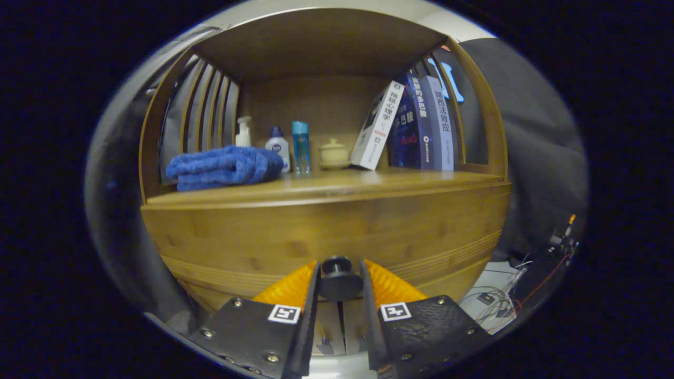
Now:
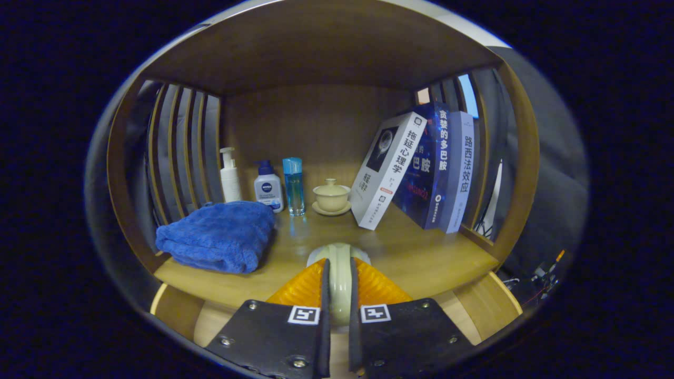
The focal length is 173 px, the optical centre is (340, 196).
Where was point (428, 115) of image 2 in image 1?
[404, 82]
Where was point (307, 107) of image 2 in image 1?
[312, 92]
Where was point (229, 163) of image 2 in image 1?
[244, 130]
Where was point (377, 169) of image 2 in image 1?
[371, 124]
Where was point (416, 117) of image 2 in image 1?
[395, 84]
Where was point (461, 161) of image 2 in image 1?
[436, 108]
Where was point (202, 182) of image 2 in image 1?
[218, 144]
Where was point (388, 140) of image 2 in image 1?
[378, 105]
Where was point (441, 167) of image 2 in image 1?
[422, 115]
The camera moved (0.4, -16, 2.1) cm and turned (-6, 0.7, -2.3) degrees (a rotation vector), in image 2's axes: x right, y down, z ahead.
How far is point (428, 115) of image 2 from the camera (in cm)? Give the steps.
Same point in image 1: (404, 82)
Lens distortion: too large to triangulate
Depth ≈ 23.8 cm
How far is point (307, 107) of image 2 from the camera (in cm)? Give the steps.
Same point in image 1: (312, 92)
Lens distortion: too large to triangulate
Depth ≈ 37.5 cm
